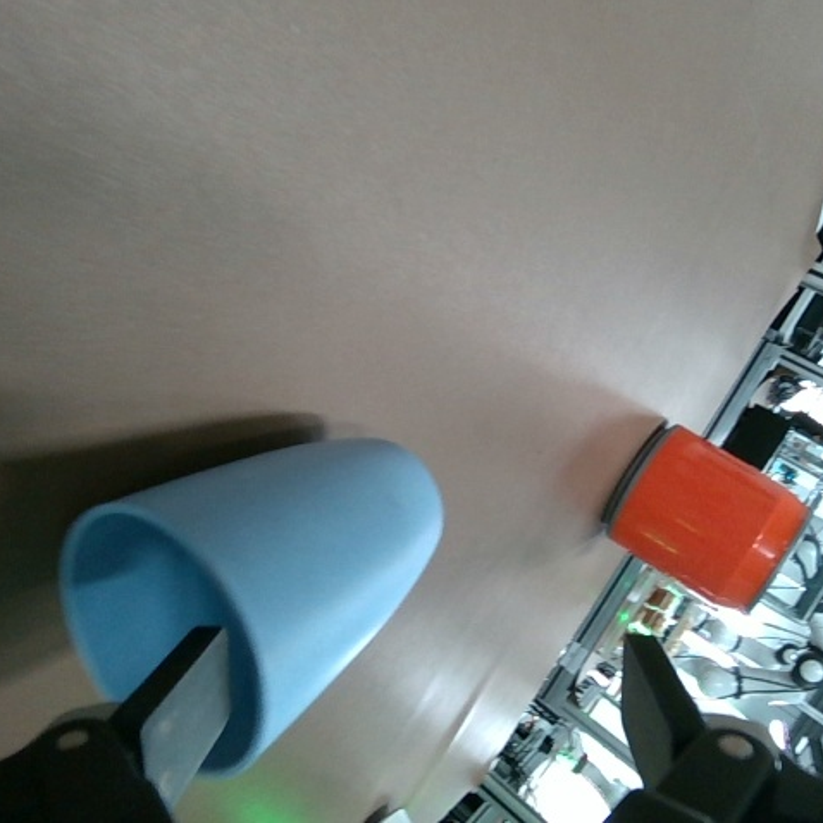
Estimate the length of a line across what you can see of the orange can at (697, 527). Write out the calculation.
Physical size ≈ 17.1 cm
Opposite edges: (669, 574), (739, 460)
Size in pixels = √((739 − 669)² + (574 − 460)²) = 134 px
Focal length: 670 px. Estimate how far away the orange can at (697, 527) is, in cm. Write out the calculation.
Distance from the camera = focal length × physical size / size in pixels = 670 × 17.1 / 134 = 85.5 cm
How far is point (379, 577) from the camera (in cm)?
20.9
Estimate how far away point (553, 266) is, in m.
0.353
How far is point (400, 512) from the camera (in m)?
0.224
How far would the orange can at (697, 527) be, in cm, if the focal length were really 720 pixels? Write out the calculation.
Distance from the camera = focal length × physical size / size in pixels = 720 × 17.1 / 134 = 91.9 cm
